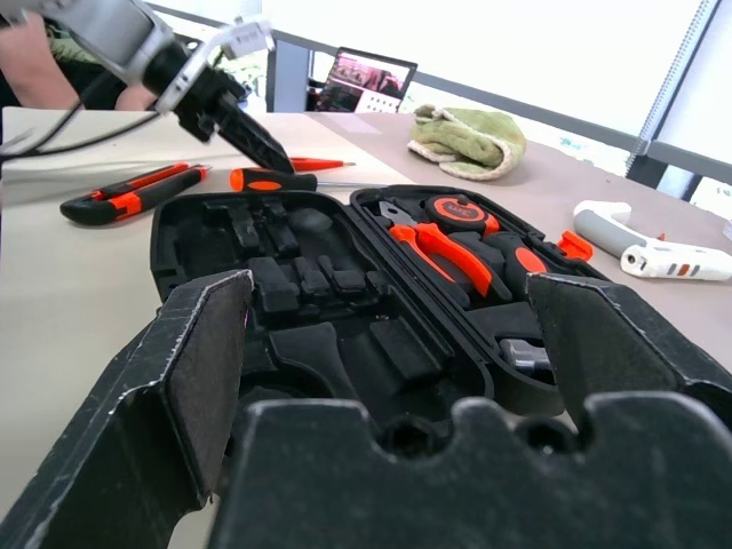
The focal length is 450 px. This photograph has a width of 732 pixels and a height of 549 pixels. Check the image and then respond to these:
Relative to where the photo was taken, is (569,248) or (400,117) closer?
(569,248)

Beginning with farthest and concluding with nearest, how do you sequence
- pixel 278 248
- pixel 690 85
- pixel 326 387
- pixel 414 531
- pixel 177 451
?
1. pixel 690 85
2. pixel 278 248
3. pixel 326 387
4. pixel 177 451
5. pixel 414 531

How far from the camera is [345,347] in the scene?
0.241 metres

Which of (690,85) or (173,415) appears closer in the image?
(173,415)

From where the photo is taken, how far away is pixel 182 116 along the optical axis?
1.263 ft

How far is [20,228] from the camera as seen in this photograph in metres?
0.323

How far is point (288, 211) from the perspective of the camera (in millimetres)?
365

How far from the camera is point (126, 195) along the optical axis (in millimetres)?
355

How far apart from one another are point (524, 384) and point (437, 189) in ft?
0.779

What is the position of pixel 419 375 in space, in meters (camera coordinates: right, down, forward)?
(0.028, 0.052, 0.225)

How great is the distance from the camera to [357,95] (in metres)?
1.001

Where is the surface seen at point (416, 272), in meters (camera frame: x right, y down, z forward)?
(0.034, 0.001, 0.287)

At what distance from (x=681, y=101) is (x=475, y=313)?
701 millimetres

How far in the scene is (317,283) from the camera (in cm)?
27.5

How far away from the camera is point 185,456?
0.063 metres

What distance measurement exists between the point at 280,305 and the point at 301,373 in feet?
0.184

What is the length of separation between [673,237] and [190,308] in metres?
0.554

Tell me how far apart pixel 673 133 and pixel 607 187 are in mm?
216

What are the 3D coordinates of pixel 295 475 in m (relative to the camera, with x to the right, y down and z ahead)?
(-0.007, 0.021, 0.045)

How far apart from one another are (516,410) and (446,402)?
3.9 centimetres

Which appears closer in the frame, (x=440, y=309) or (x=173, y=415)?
(x=173, y=415)

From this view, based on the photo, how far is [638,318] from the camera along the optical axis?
68 mm

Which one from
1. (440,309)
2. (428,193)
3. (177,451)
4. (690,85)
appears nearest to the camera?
(177,451)
